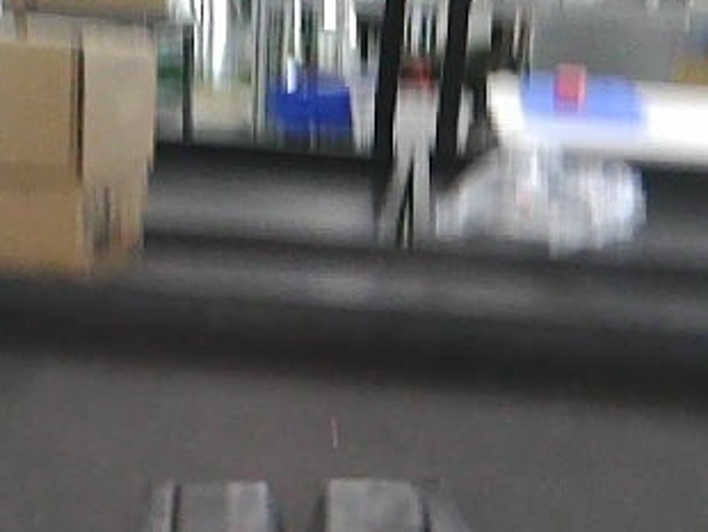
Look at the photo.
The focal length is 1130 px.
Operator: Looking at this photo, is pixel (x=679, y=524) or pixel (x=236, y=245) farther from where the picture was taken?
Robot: pixel (x=236, y=245)
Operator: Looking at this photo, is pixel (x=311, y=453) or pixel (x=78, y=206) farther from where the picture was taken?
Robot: pixel (x=78, y=206)
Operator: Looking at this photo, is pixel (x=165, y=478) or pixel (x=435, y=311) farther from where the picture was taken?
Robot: pixel (x=435, y=311)
